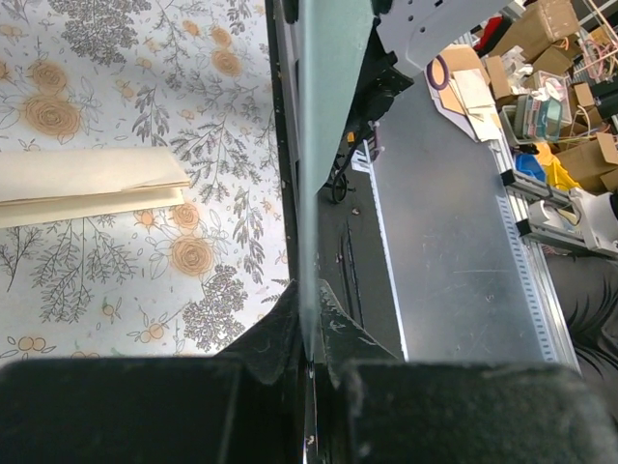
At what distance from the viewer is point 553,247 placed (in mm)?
878

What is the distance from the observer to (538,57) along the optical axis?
2.891 m

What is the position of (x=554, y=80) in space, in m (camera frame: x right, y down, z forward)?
(1.686, -1.035, 2.803)

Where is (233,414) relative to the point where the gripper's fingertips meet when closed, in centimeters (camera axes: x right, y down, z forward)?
(-0.7, -0.5, -11.4)

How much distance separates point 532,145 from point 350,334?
3090 mm

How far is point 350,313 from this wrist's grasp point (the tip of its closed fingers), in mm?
341

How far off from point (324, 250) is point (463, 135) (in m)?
0.475

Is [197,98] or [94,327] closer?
[94,327]

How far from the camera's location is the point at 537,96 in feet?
8.751

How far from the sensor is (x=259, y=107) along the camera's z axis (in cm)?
51.9

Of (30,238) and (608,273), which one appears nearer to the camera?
(30,238)

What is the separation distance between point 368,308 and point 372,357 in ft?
1.398

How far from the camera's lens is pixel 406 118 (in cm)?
70.8

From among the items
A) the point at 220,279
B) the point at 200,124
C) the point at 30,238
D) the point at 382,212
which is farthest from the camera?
the point at 382,212

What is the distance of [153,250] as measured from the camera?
37.5 centimetres

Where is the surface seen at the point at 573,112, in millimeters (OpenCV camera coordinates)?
(1938, -874, 2994)

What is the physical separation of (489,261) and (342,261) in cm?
33.2

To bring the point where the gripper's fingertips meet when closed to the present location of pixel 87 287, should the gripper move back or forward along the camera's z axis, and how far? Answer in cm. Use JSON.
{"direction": "forward", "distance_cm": 18.4}

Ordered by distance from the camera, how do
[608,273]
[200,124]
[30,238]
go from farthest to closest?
[608,273] > [200,124] > [30,238]

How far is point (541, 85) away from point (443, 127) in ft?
8.261

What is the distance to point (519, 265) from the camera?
0.756 meters

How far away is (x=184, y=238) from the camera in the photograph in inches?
15.66

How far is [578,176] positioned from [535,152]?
407 millimetres

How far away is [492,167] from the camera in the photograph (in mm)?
836

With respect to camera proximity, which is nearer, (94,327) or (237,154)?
(94,327)

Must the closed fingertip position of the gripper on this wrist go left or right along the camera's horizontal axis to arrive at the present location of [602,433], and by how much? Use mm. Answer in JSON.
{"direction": "right", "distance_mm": 21}

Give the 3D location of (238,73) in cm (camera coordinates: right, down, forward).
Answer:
(-8.8, -19.7, 52.0)
